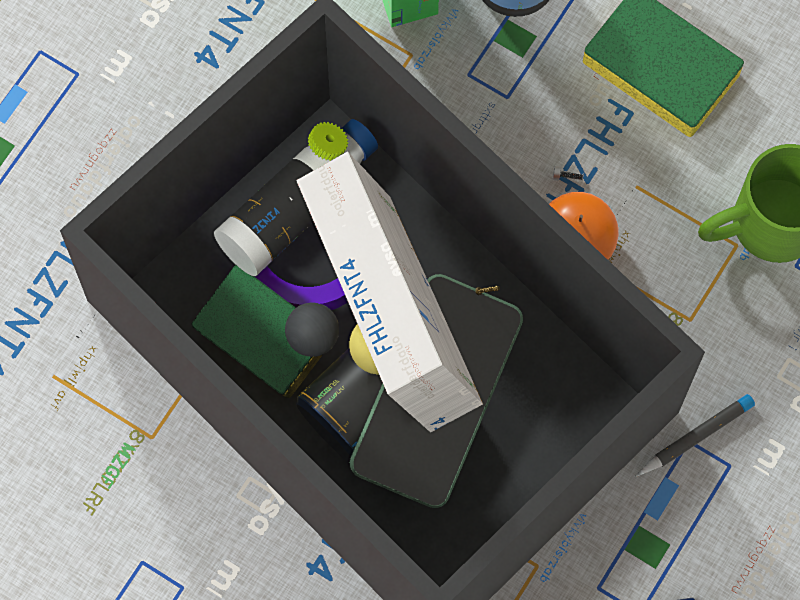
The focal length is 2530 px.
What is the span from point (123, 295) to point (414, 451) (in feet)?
0.787

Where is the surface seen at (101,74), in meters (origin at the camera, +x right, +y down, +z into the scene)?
(-0.236, -0.178, 2.001)

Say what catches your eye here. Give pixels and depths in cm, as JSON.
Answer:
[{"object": "ball", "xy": [312, 329], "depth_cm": 183.9}, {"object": "phone", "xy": [445, 449], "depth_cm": 183.2}]

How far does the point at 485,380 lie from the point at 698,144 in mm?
290

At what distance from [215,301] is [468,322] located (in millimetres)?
198

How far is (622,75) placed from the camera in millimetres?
1973

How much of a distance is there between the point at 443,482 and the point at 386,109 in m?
0.283

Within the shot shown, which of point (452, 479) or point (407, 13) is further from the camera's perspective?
point (407, 13)

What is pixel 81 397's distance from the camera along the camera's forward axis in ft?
6.310

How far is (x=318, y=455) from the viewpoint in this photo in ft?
6.258

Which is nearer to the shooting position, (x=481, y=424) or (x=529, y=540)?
(x=529, y=540)

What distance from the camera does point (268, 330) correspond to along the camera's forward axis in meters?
1.885

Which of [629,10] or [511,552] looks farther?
[629,10]

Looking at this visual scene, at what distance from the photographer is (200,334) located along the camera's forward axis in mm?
1935

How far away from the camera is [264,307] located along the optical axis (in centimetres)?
188.8

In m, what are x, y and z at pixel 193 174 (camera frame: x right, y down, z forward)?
(-0.153, -0.093, 1.876)

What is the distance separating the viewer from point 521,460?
1.907 metres

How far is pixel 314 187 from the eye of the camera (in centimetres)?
176.3
